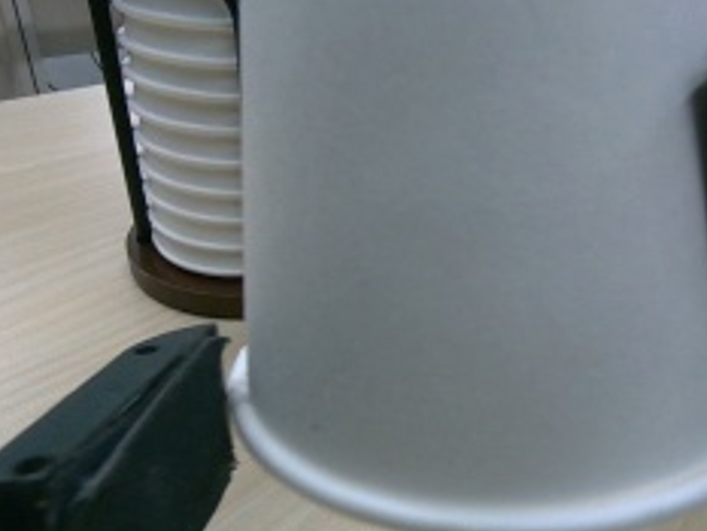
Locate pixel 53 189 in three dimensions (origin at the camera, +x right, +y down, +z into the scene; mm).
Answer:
(-155, -39, 379)

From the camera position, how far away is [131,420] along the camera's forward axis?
75mm

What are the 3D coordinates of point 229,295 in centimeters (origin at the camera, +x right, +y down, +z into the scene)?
(-4.7, 1.2, 27.0)

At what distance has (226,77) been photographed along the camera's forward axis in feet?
0.774

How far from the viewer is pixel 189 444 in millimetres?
82

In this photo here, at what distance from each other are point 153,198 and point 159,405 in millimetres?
213

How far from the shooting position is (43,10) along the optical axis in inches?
66.59

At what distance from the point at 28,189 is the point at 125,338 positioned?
154 millimetres

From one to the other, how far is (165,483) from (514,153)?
0.053 m

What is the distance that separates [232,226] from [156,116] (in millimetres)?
46

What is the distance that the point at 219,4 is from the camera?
22.5 centimetres

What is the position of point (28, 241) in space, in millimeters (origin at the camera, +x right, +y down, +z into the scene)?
(-146, -10, 330)

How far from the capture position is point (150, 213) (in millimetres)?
289

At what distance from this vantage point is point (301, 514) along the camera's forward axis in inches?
7.58

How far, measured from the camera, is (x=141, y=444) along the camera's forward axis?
7.4 centimetres

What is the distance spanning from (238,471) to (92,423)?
0.143m

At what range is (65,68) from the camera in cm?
178.1
